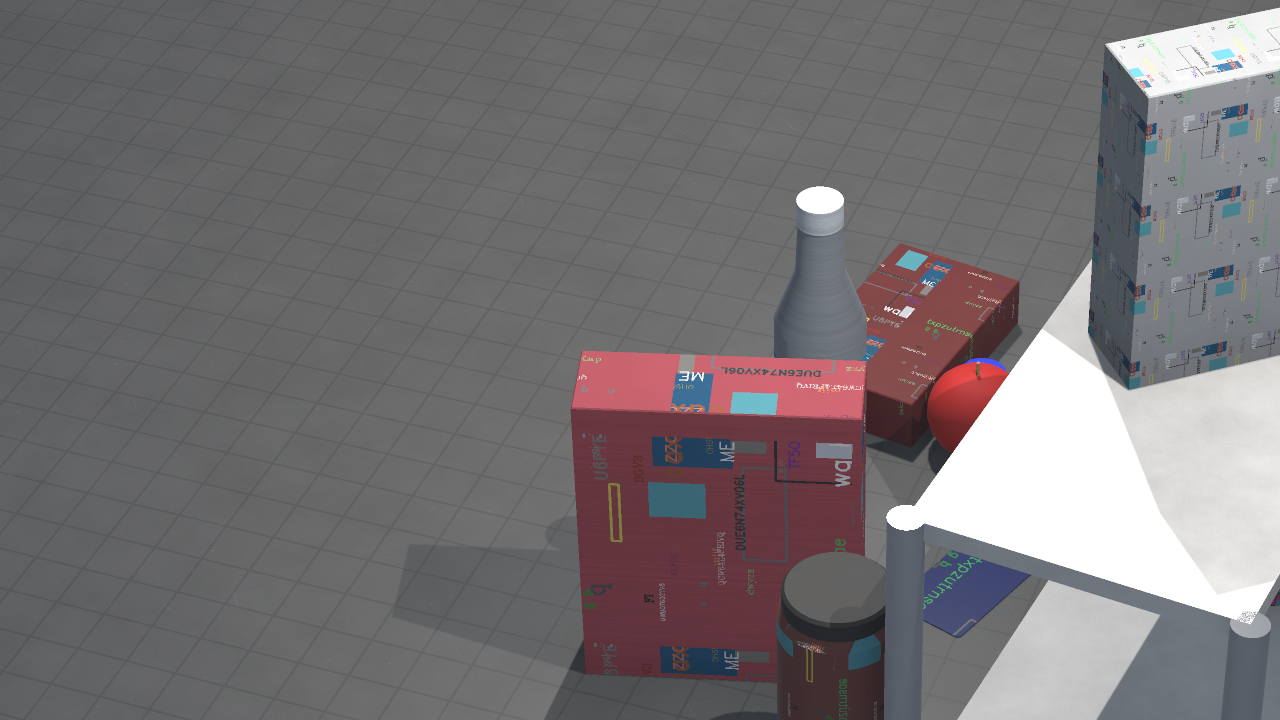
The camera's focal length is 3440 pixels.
1. Identify the one closer to the camera: the box at <926, 332> or the jar at <831, 639>.
a: the jar
b: the box
a: the jar
2. What's the range from the camera to pixel <1169, 112>?
a: 3.53 m
b: 1.00 m
c: 1.88 m
d: 0.53 m
c: 1.88 m
3. how far apart the jar at <831, 639> and the card at <965, 591>
a: 0.67 m
b: 0.26 m
c: 1.08 m
d: 0.42 m
b: 0.26 m
4. Quick one: pixel <835, 449> or pixel <948, 59>, which is farther out from the camera?
a: pixel <948, 59>
b: pixel <835, 449>
a: pixel <948, 59>
